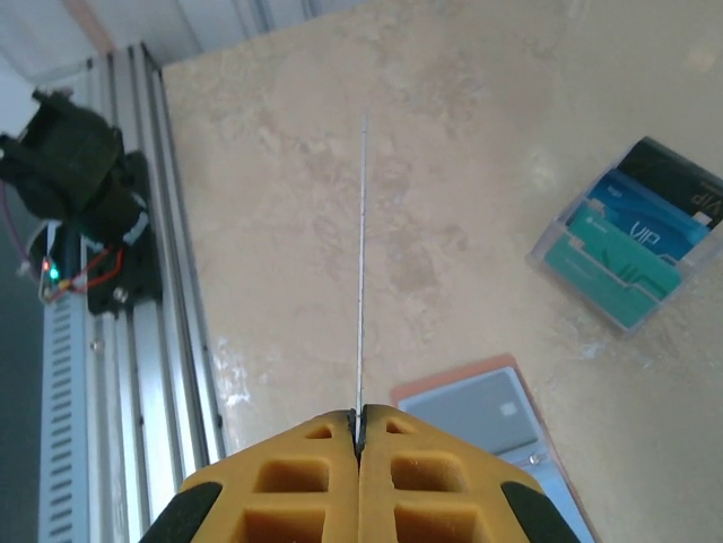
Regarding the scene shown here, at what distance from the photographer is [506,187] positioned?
446 mm

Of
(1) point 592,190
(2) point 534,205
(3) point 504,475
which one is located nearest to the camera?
(3) point 504,475

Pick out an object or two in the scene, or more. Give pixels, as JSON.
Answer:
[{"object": "thin credit card", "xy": [362, 261]}]

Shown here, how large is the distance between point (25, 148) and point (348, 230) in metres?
0.269

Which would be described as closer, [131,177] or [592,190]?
[592,190]

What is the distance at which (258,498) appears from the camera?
0.197ft

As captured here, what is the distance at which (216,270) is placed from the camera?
440mm

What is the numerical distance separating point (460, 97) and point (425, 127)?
0.196ft

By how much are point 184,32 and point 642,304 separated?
66.8cm

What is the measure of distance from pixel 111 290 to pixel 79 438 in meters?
0.135

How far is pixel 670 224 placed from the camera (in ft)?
1.126

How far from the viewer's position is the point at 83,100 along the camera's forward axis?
0.588 metres

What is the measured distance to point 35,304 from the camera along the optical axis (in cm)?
44.4

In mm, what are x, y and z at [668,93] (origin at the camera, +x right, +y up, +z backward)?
(335, 190, -477)

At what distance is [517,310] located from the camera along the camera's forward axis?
385 millimetres

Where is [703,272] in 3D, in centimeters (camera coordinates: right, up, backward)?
(29.8, -0.3, -38.1)

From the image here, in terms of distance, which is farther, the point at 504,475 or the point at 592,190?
the point at 592,190

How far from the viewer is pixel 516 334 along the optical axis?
1.231ft
